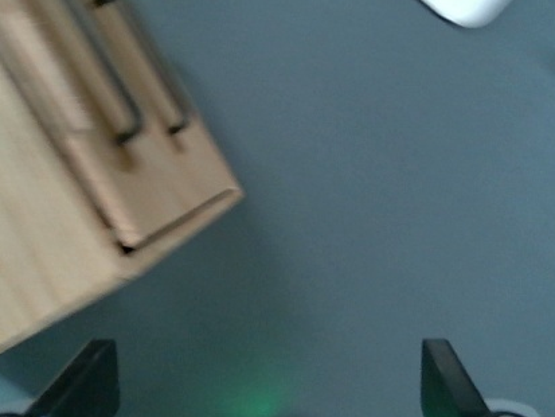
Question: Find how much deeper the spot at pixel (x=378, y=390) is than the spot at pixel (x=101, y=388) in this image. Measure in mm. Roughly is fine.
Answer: Roughly 580 mm

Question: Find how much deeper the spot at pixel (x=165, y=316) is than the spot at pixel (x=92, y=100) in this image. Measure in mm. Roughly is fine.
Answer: Roughly 394 mm

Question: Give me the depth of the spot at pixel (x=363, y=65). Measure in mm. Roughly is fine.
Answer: Roughly 625 mm

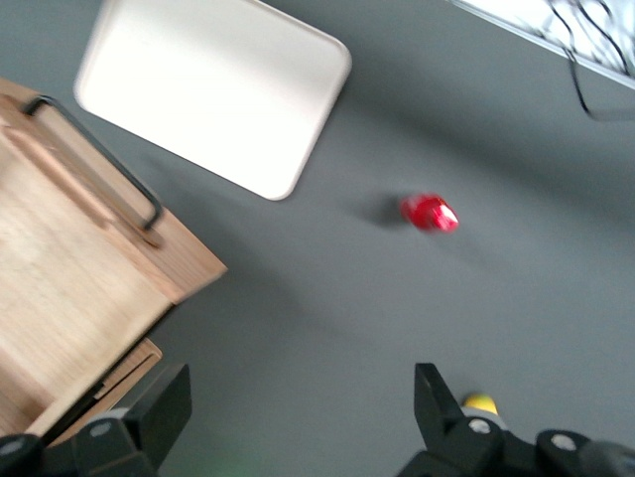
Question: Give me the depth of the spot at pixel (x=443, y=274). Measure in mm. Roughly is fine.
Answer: Roughly 637 mm

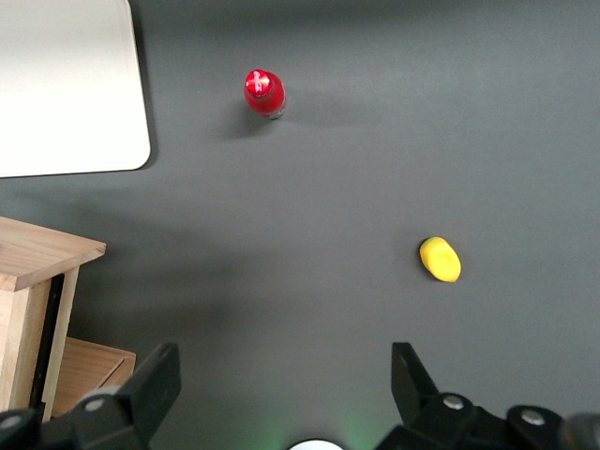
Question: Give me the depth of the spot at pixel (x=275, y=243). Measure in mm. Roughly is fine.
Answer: Roughly 614 mm

